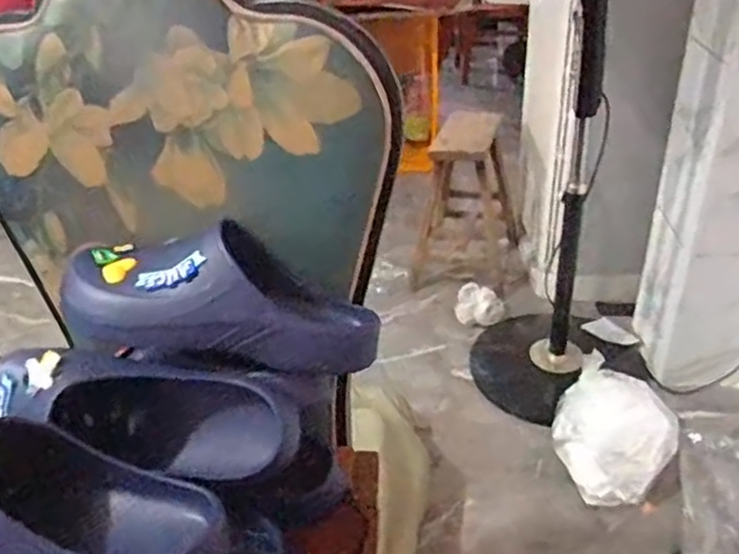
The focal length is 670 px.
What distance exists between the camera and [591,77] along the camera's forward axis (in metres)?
1.277

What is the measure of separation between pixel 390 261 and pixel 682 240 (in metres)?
0.825

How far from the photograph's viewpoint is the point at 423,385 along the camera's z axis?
1624mm

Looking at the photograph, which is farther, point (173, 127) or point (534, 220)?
point (534, 220)

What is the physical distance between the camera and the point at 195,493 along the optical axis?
0.491 meters

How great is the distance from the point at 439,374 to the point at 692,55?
88.6cm

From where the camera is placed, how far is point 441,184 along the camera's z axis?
6.312ft

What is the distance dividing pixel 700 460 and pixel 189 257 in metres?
1.116

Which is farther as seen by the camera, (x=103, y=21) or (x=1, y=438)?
(x=103, y=21)

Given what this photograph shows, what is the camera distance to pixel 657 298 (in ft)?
5.261

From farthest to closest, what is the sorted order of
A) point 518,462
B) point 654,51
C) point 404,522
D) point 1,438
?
1. point 654,51
2. point 518,462
3. point 404,522
4. point 1,438

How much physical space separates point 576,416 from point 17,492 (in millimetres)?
1083

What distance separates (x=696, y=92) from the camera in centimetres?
134.2

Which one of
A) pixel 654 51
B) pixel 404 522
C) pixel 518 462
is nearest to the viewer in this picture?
pixel 404 522

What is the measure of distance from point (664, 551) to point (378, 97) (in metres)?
1.022

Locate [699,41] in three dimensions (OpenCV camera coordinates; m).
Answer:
(0.645, -0.461, 1.319)

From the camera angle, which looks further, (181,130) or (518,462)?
(518,462)

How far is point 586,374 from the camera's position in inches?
53.41

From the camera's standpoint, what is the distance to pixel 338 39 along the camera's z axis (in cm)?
56.4

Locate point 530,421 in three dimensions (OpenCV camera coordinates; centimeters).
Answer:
(36.7, 33.1, 154.0)

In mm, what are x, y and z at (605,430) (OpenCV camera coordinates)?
(453, 294, 1293)

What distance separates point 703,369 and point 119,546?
54.92 inches

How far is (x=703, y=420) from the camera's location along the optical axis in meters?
1.506
